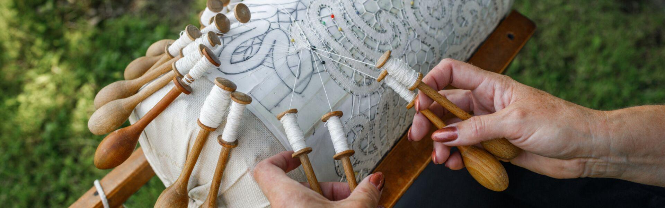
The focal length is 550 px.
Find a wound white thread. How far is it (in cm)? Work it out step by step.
Location: (215, 107)
Edge pixels: (207, 126), (222, 88)
Size in pixels = √((222 − 207)² + (126 − 88)²) = 41 px
True size ≈ 2.8 cm
Distance = focal length × true size / size in pixels = 550 × 2.8 / 41 = 37.6 cm
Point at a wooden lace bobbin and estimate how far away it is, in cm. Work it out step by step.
Location: (489, 145)
Edge pixels: (382, 56), (516, 156)
Size in pixels = √((516 − 382)² + (156 − 56)²) = 167 px
True size ≈ 12.7 cm
Distance = focal length × true size / size in pixels = 550 × 12.7 / 167 = 41.8 cm
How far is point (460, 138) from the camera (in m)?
0.402
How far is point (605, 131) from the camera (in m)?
0.417
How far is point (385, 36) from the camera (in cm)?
47.3
